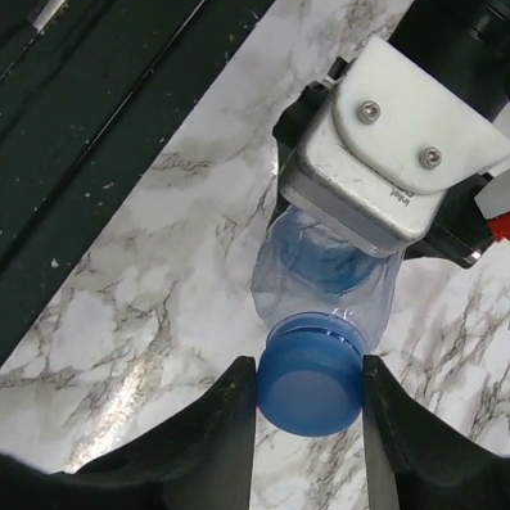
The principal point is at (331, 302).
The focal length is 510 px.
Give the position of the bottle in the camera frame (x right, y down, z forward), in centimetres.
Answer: (-0.3, -0.3, 18.5)
